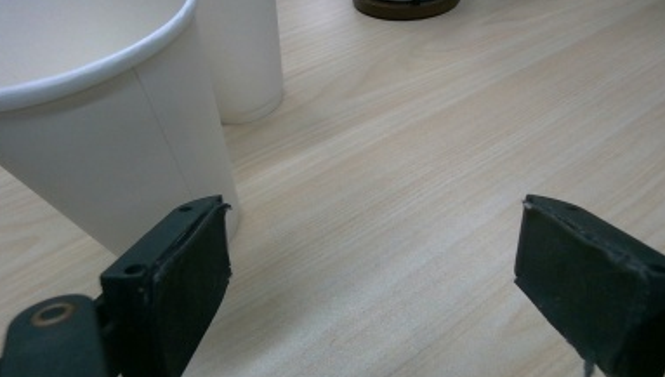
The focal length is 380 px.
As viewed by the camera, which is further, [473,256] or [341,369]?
[473,256]

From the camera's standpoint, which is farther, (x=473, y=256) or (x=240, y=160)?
(x=240, y=160)

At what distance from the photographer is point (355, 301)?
15.8cm

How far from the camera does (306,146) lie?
23.0 centimetres

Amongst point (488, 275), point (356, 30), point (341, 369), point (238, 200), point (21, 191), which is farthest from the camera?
point (356, 30)

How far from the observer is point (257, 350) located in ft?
0.483

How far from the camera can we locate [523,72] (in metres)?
0.267

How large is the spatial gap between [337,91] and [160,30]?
6.88 inches

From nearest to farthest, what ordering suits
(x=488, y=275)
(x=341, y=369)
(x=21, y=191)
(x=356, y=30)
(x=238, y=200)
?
(x=341, y=369) → (x=488, y=275) → (x=238, y=200) → (x=21, y=191) → (x=356, y=30)

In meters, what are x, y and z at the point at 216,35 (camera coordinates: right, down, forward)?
(-0.062, -0.082, 0.204)

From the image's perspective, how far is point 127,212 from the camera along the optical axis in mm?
134

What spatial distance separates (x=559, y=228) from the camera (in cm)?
7.7

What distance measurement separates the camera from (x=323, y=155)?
0.731ft

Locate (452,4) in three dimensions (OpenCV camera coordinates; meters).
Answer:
(0.110, -0.170, 0.343)

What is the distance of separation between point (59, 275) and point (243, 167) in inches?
4.03

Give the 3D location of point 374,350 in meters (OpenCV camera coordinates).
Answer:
(0.016, 0.062, 0.143)

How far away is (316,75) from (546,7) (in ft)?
0.743

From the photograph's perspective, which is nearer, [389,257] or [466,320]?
[466,320]

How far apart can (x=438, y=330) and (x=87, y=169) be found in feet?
0.440

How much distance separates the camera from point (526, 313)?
147mm

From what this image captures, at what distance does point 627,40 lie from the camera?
0.285 meters

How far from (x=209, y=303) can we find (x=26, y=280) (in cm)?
15.1

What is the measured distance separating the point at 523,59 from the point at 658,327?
10.40 inches
